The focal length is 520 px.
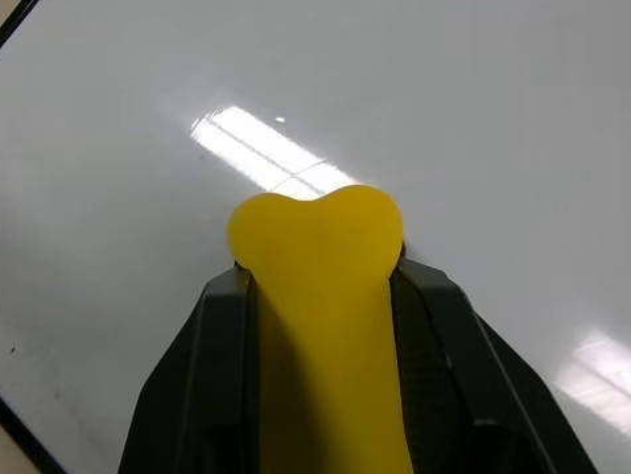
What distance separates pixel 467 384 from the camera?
6.6 cm

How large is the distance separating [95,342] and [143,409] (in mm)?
50

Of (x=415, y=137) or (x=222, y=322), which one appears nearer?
(x=222, y=322)

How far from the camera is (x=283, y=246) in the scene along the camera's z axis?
0.312ft

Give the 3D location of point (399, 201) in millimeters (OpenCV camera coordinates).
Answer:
(17, -7, 112)

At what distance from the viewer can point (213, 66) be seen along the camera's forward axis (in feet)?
0.404

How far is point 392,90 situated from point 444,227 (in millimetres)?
33

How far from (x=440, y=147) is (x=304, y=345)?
0.173ft

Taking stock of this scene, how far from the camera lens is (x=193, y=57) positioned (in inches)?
4.88

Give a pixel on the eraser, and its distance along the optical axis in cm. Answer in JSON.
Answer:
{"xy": [318, 301], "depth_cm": 9.2}

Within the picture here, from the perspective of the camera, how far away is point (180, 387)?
0.215 ft

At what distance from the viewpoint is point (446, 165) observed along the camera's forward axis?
0.112 m

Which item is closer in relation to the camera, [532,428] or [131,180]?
[532,428]

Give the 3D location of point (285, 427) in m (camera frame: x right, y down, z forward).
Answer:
(-0.005, 0.032, 0.088)

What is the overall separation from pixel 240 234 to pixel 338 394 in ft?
0.108

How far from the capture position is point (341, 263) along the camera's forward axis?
3.70 inches

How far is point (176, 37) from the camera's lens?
125mm

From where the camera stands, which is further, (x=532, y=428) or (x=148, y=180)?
(x=148, y=180)
